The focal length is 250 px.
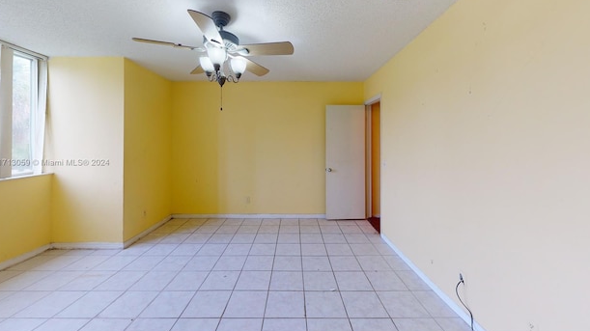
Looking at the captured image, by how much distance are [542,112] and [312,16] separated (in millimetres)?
1710

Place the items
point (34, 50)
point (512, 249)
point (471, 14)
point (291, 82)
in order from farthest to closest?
point (291, 82)
point (34, 50)
point (471, 14)
point (512, 249)

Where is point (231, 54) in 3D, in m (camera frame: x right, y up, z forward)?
(-0.55, 0.96, 2.13)

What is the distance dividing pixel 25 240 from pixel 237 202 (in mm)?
2593

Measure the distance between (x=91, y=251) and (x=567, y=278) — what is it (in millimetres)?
4314

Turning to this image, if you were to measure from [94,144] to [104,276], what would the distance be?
1.64 meters

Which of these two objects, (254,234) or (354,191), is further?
(354,191)

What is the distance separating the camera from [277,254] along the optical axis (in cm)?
299

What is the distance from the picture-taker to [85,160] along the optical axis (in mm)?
3106

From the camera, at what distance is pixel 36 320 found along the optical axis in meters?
1.85

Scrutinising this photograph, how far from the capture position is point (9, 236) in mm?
2641

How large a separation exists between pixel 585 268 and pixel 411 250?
1.65 meters

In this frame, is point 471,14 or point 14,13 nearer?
point 471,14

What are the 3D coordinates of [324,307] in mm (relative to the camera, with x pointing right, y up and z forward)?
(241, -1146, 2009)

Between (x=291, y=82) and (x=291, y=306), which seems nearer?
(x=291, y=306)

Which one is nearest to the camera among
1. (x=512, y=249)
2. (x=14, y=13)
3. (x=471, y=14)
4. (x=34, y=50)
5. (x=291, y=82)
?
(x=512, y=249)

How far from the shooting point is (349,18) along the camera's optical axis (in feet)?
6.95

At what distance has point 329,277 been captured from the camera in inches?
97.3

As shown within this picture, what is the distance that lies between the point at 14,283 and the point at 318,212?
3721 mm

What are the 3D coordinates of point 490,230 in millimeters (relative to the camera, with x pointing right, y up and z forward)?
(1257, -416, 1600)

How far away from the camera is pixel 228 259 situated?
2865mm

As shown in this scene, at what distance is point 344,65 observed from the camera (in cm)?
338

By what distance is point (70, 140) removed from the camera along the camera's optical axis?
10.1 feet
